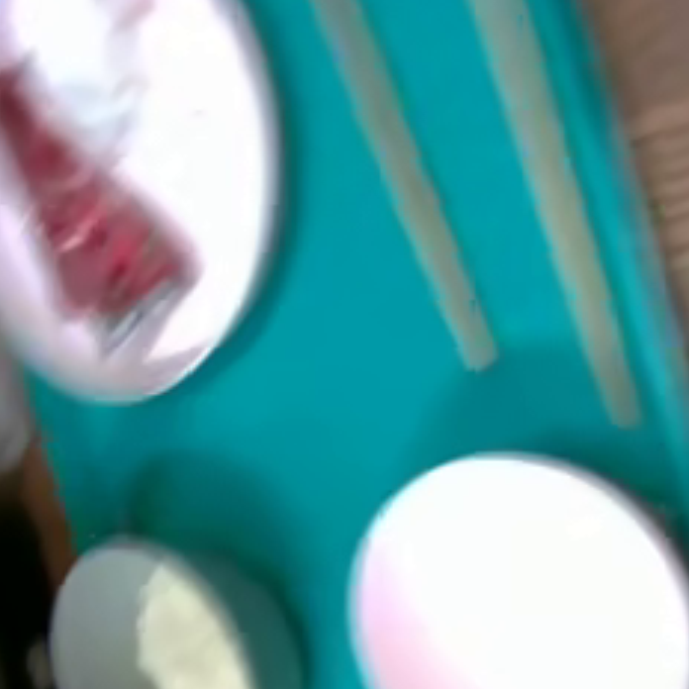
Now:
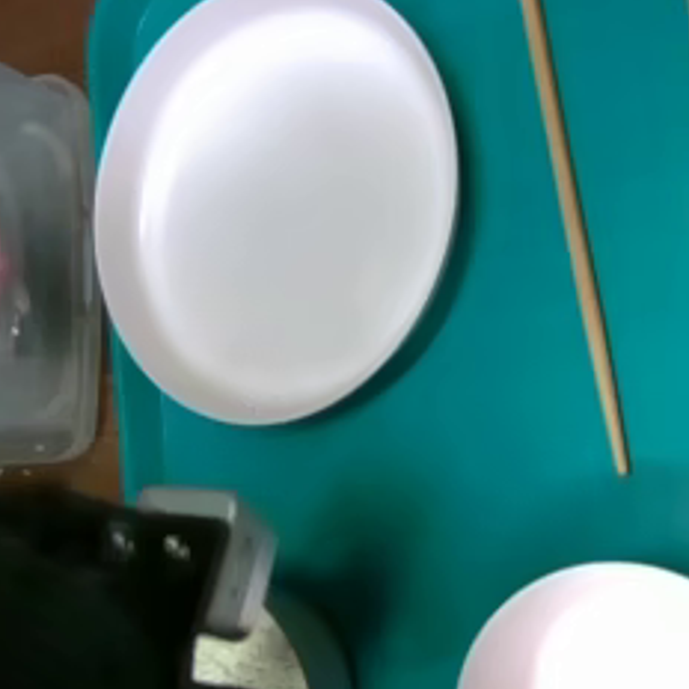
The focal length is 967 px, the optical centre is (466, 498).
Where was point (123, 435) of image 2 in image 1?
[49, 432]
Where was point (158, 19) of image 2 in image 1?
out of view
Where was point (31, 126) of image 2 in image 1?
out of view
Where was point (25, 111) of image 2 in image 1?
out of view
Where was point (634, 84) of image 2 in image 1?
out of view
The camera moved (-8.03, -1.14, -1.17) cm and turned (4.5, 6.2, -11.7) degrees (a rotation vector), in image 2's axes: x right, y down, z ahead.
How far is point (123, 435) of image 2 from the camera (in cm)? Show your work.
In image 1: (49, 432)
Lens distortion: small
Without the rotation = (49, 432) rotated by (-4.5, -6.2, 11.7) degrees = (-62, 408)
Shift in x = -62 − 123 = -185 px
Pixels from centre = -62 − 466 = -528 px
Depth = (focal length × move right − pixels from centre × move ahead) ÷ shift = (967 × (-8.03) − (-528) × (-1.17)) ÷ (-185) = (-7765.01 − 617.76) ÷ (-185) = -8382.77 ÷ (-185) = 45.3 cm
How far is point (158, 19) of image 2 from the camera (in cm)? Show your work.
In image 1: out of view, so can't triangulate
Estimated depth ≈ 44.2 cm
